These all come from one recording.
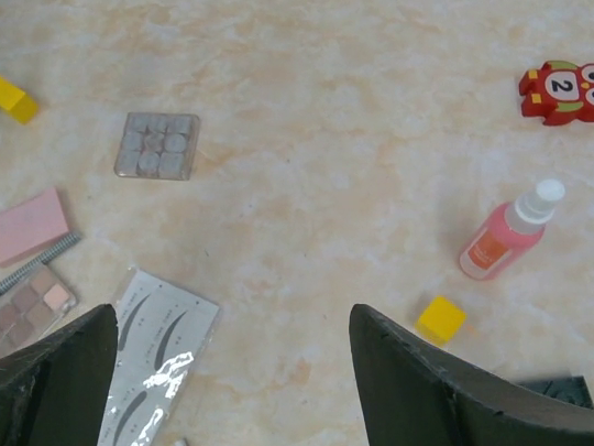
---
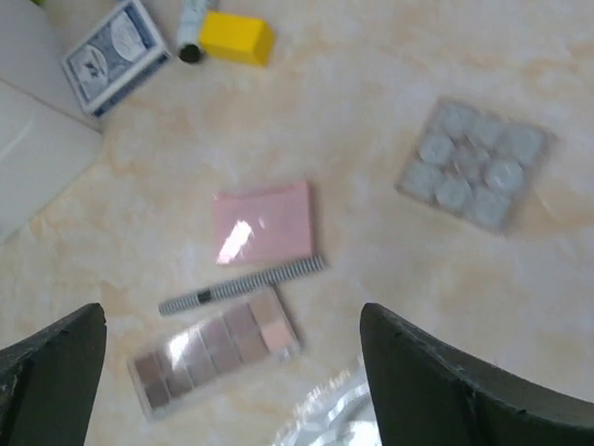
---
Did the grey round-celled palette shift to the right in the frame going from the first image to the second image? yes
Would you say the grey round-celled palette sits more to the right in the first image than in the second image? no
